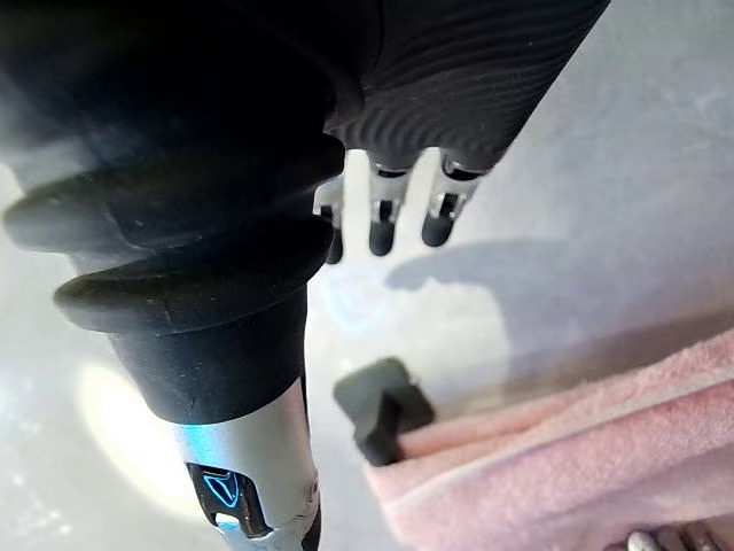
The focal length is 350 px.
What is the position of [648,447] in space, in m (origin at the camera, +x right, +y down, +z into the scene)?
(0.180, 0.098, 0.216)

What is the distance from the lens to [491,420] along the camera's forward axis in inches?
10.24

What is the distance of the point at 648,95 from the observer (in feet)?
0.601

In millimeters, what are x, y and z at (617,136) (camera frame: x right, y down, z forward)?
(144, -86, 193)

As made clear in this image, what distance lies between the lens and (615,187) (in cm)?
20.2

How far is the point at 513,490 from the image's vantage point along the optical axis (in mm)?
243

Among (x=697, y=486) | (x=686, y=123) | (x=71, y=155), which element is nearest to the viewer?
(x=71, y=155)

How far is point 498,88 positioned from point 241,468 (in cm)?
10.6

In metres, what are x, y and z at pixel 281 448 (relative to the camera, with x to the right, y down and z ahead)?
(-0.019, 0.039, 0.086)

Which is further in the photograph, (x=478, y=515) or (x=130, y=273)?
(x=478, y=515)

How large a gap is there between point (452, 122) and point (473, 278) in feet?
0.522

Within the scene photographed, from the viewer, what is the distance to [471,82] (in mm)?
77

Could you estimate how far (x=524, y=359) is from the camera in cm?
24.9

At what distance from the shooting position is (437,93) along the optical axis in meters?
0.080

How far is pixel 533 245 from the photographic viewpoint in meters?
0.222

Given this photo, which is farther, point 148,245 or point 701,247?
point 701,247

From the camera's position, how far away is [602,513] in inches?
9.74

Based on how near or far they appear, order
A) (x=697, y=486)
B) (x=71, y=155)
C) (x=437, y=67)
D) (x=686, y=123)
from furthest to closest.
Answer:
(x=697, y=486), (x=686, y=123), (x=437, y=67), (x=71, y=155)

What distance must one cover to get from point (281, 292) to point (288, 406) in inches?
1.34

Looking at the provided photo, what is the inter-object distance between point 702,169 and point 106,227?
0.890 feet

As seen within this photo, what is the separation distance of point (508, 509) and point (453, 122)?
0.264 metres

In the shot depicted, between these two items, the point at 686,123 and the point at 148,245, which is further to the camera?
the point at 686,123
